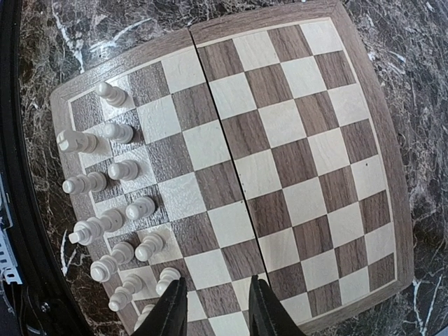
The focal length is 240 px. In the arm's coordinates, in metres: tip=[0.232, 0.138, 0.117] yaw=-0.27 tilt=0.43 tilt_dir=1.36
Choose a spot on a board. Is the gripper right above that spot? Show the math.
Board: at (263, 146)
Spot straight below the gripper: (221, 236)
Error right in the picture ~ 0.030 m
Error up in the picture ~ 0.067 m
Picture right, in the arm's axes = (cos(yaw), sin(yaw)) = (cos(-0.27), sin(-0.27)) = (0.964, -0.267)
Picture up, in the arm's axes = (-sin(yaw), cos(yaw)) = (0.267, 0.964)
Move = error right * picture right + error up * picture up = 0.030 * (0.964, -0.267) + 0.067 * (0.267, 0.964) = (0.047, 0.057) m
New position = tip + move = (0.232, 0.138) + (0.047, 0.057) = (0.279, 0.195) m
Distance to move = sqrt(0.047**2 + 0.057**2) = 0.074 m
Lined up (within 0.02 m)? 0.074 >= 0.02, so no
